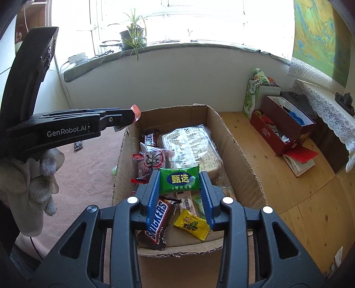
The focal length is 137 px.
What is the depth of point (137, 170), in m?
0.23
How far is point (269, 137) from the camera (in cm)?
59.3
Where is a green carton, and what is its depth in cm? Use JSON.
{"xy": [252, 97], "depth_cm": 70.8}
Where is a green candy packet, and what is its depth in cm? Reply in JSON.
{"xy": [180, 180], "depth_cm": 11.4}
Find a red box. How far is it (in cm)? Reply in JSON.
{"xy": [282, 124], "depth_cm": 54.2}
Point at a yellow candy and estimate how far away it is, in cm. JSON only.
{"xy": [192, 224], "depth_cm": 15.0}
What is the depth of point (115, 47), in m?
0.89
